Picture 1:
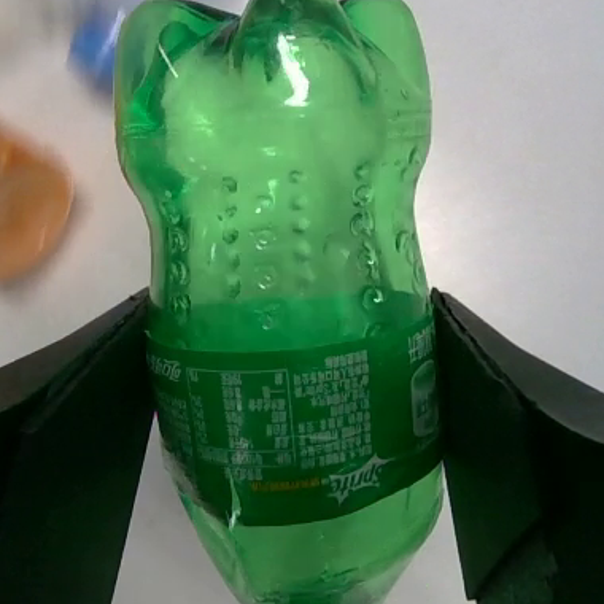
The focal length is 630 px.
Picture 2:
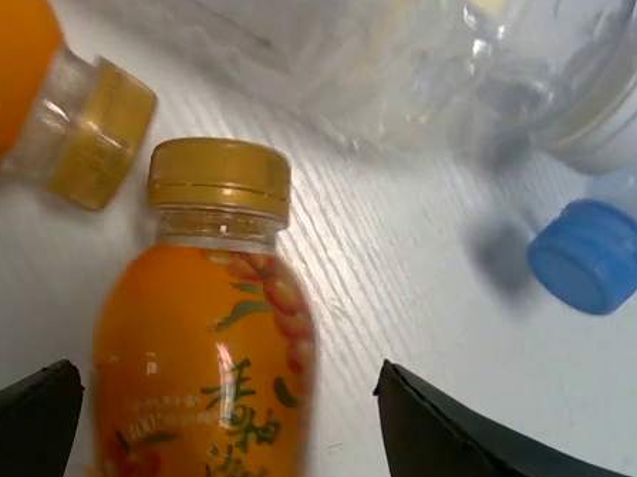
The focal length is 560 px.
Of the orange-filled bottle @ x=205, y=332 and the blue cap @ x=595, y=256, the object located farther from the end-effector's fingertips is the blue cap.
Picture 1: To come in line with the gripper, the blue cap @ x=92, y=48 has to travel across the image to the right.
